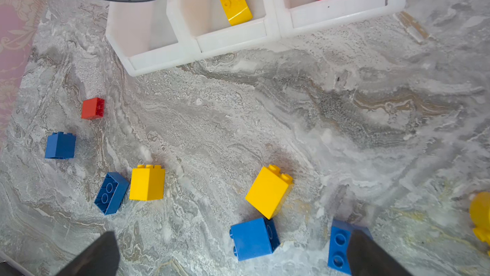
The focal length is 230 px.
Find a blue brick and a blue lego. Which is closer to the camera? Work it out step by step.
Blue brick: pixel (61, 141), depth ≈ 41.9 cm
Blue lego: pixel (255, 238), depth ≈ 23.5 cm
Depths: 23.5 < 41.9
Closer: blue lego
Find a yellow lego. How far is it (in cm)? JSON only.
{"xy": [234, 5], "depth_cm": 31.9}
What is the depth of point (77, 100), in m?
0.47
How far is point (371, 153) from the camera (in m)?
0.23
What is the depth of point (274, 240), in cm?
24.7
